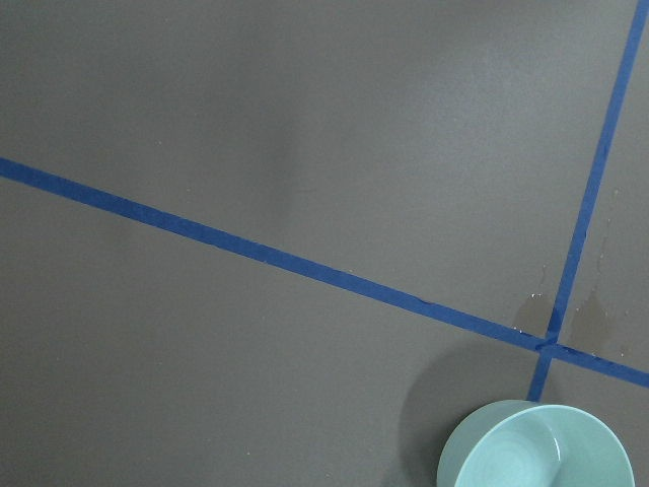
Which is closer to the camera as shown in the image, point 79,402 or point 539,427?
point 79,402

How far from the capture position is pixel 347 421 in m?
0.30

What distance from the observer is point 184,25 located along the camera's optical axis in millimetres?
278

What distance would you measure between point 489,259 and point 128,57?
10.07 inches

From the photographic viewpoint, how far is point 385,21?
29.9 cm

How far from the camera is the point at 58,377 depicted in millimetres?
268

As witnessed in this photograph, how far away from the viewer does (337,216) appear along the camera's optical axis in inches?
11.62

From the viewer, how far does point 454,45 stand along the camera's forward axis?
0.31 meters

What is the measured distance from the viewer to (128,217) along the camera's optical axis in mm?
274

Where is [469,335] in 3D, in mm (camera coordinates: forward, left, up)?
(311, -95, -59)

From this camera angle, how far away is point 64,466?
269 millimetres

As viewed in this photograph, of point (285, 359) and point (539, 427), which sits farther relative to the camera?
point (539, 427)

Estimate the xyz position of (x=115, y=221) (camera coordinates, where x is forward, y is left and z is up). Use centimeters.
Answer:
(27.3, 12.1, 1.4)

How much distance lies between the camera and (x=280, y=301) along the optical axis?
0.29 meters

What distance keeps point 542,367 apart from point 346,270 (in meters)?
0.15

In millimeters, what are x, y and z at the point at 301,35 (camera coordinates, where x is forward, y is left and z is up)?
(290, 14, 130)

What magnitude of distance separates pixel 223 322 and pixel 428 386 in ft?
0.45

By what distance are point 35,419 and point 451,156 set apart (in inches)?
11.65

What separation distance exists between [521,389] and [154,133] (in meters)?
0.29

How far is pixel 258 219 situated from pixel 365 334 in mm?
99
